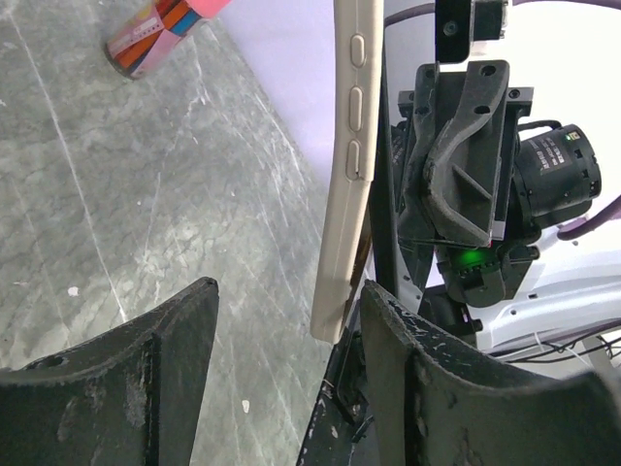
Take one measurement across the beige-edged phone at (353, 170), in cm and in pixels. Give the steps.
Physical span ~ 1.2 cm
Endpoints: (332, 169), (372, 172)
Span in pixels = sqrt((372 - 332)**2 + (172 - 169)**2) = 40 px
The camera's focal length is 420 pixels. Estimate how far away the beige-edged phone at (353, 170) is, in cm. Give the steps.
Distance = focal length * physical span / span in pixels = 420 * 1.2 / 40 = 12.6 cm
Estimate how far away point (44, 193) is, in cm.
26.3
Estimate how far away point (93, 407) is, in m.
0.062
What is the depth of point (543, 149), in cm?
28.4
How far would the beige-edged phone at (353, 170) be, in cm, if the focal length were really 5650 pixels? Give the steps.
Distance = focal length * physical span / span in pixels = 5650 * 1.2 / 40 = 169.5 cm
